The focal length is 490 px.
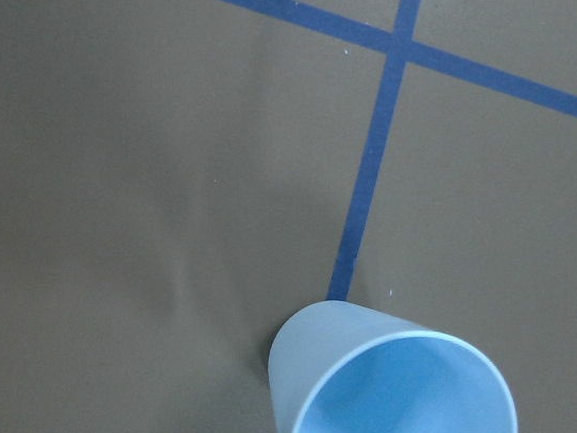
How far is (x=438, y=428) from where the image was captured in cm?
20.3

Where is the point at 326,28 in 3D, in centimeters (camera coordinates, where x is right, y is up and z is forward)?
(1.7, 8.5, 22.1)

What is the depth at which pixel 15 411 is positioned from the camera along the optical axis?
0.679 ft

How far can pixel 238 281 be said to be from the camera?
22.2cm

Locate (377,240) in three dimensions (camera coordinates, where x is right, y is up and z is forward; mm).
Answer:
(42, -12, 235)

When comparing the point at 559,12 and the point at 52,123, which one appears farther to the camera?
the point at 559,12

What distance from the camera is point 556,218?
255 millimetres

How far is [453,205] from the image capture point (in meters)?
0.242

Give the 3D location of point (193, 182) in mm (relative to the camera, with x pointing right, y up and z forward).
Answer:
(-41, 15, 214)

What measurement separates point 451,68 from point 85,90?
0.545 ft

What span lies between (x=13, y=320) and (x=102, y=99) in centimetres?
9.9

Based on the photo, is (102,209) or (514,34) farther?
(514,34)

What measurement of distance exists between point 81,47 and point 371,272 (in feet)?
0.529

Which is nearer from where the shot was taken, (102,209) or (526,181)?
(102,209)

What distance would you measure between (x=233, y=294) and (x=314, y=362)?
62 mm

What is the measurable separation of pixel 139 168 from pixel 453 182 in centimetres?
14.7

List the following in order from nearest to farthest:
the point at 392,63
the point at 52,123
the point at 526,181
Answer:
the point at 52,123 < the point at 392,63 < the point at 526,181

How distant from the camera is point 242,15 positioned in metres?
0.213

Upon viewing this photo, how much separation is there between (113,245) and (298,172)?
8.6 cm

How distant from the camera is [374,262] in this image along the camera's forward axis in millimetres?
236

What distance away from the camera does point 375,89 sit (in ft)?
0.749

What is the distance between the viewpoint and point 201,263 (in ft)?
0.716

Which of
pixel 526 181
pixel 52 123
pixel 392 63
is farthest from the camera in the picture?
pixel 526 181
